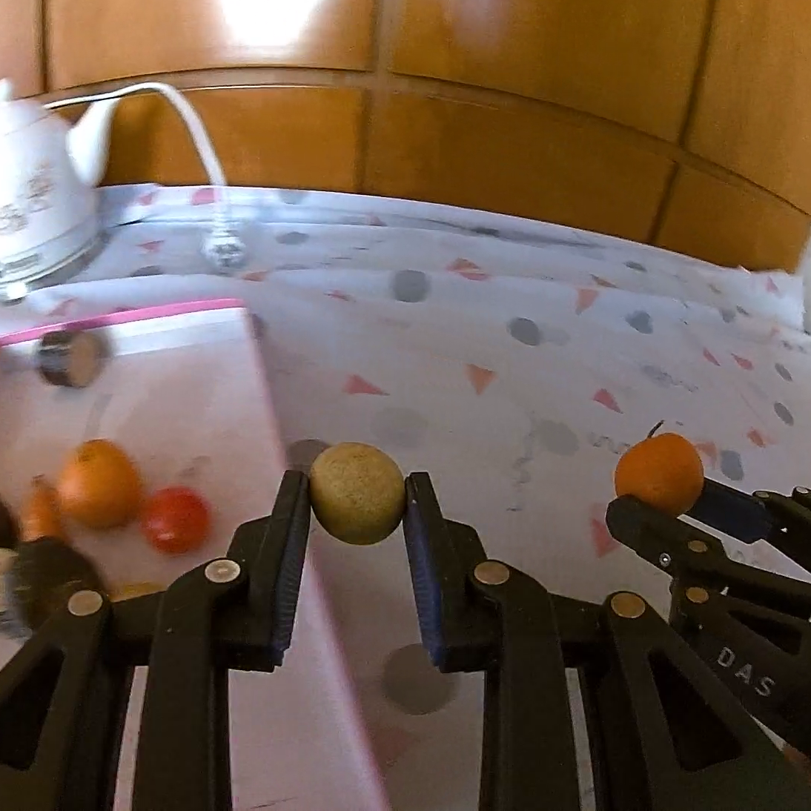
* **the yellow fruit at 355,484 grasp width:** 24 mm
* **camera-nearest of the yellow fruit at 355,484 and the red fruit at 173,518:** The yellow fruit
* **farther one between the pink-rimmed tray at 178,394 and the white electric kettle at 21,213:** The white electric kettle
